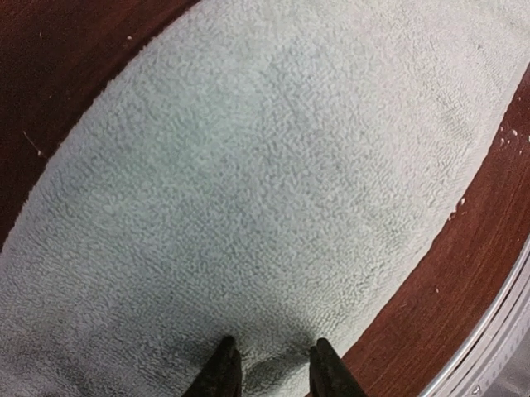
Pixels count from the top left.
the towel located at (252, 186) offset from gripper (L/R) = left: 0.3 in
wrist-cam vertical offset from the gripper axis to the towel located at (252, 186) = up: 2.2 in
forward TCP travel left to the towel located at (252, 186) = 0.7 in
